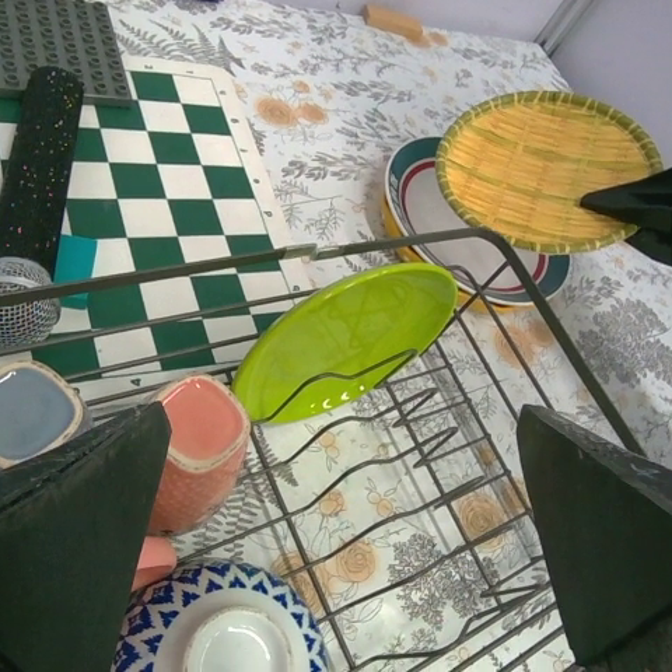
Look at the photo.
To reach the blue-white patterned bowl at pixel column 219, row 619, the dish rack at pixel column 465, row 615 would have to move horizontally in the image, toward the left.
the dish rack at pixel column 465, row 615 is the destination; in depth from the camera, the blue-white patterned bowl at pixel column 219, row 619 goes farther
